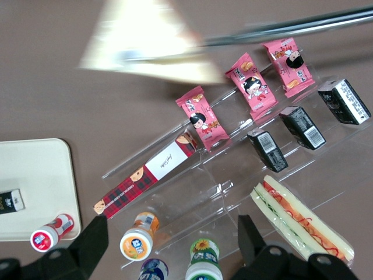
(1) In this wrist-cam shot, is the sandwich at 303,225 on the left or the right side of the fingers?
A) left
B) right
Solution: B
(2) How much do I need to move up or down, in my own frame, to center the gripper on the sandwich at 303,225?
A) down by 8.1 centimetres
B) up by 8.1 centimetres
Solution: A
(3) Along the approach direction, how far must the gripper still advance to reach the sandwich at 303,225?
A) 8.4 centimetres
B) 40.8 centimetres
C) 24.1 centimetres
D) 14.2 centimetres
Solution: D
